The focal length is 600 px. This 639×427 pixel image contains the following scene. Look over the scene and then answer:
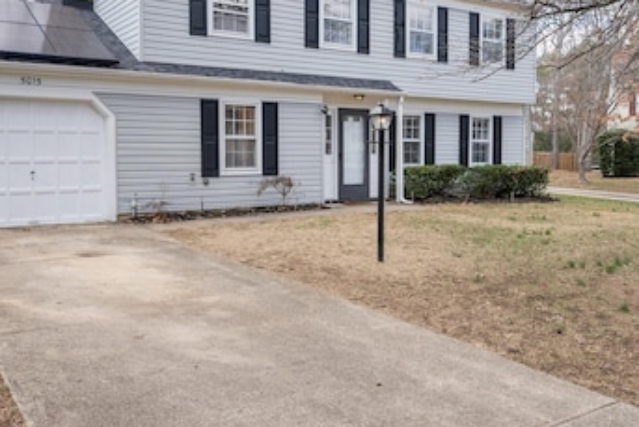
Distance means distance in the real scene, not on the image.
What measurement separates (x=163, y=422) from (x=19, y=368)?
4.22 feet

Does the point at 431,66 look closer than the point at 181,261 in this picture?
No

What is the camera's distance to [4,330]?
14.8 ft

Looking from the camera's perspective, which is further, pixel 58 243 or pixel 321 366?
pixel 58 243

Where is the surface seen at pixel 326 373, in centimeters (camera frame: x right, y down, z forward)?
(4, 106, 405)

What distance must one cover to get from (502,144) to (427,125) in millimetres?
3114

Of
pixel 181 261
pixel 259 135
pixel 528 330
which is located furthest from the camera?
pixel 259 135

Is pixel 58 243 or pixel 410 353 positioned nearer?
pixel 410 353

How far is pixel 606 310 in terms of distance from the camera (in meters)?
5.91

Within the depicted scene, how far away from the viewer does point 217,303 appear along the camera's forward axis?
5651 millimetres

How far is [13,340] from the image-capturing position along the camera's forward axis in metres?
4.32

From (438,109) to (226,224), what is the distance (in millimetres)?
7919

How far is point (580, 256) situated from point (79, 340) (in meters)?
6.70

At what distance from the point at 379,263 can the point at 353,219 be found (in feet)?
13.4

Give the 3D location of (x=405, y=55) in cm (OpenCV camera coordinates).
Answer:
(212, -401, 1506)

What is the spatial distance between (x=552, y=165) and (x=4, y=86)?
1222 inches

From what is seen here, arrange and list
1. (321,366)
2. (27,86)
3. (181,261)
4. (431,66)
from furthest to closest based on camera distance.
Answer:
1. (431,66)
2. (27,86)
3. (181,261)
4. (321,366)

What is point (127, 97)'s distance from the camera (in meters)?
10.7

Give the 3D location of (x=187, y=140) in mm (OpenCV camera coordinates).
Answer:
(-2644, -1451, 11593)

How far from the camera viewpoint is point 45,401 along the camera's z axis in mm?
3348

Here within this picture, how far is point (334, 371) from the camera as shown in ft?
13.4

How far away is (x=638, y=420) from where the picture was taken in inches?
141

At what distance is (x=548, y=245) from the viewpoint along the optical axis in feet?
30.4
